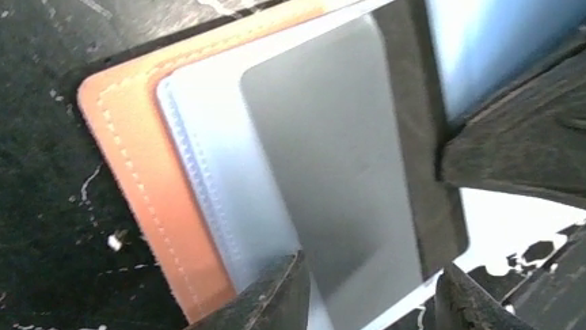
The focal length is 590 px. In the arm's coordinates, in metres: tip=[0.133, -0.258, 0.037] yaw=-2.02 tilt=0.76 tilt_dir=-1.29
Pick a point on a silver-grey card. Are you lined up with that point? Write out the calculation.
Silver-grey card: at (335, 169)
Spot straight below the gripper: (329, 243)
Offset right in the image ≈ 0.002 m
Offset up in the image ≈ 0.021 m
Image right, in the arm's axes = (cos(yaw), sin(yaw)) = (cos(-2.02), sin(-2.02)) = (-0.434, -0.901)
Image up, in the arm's axes = (-sin(yaw), cos(yaw)) = (0.901, -0.434)
Move = offset right · image right + offset up · image up = 0.002 · (-0.434, -0.901) + 0.021 · (0.901, -0.434) = (0.018, -0.011) m
Target = tip + move = (0.133, -0.258) + (0.018, -0.011) = (0.151, -0.269) m
Distance to move = √(0.018² + (-0.011)²) = 0.021 m
Lined up (within 0.02 m)? 0.021 ≥ 0.02, so no
